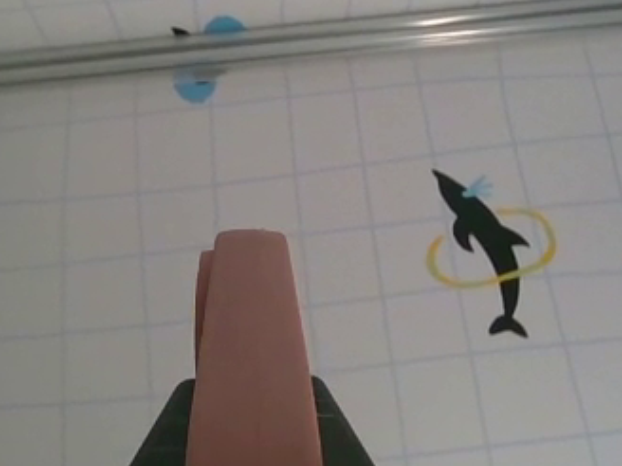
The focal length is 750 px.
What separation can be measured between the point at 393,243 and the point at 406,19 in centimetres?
25.4

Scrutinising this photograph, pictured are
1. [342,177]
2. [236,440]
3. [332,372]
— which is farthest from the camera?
[342,177]

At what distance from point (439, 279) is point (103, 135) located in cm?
39.2

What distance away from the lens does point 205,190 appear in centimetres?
79.5

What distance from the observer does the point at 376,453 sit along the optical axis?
0.734 m

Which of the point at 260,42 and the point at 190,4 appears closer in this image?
the point at 190,4

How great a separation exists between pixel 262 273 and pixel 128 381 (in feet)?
2.210

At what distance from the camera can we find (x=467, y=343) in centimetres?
76.7

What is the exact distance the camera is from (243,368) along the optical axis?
87 millimetres

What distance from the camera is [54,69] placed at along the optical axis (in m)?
0.795

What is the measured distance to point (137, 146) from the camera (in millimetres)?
804

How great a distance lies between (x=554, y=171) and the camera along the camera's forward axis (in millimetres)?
821

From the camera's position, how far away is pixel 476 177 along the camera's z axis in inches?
32.07

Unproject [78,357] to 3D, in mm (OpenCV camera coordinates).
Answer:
(-233, 124, 740)

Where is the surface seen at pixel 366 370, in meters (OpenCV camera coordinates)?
(0.053, 0.133, 0.754)

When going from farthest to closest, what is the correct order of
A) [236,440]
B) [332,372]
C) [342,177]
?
[342,177] > [332,372] > [236,440]

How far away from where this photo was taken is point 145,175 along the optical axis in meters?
0.796

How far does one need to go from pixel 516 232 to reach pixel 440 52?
221mm

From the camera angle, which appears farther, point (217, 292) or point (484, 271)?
point (484, 271)

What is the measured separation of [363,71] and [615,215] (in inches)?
12.10

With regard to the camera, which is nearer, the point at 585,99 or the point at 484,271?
the point at 484,271

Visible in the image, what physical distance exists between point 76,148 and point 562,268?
0.530 m

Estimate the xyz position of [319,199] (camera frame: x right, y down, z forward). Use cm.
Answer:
(0.8, -3.6, 79.9)
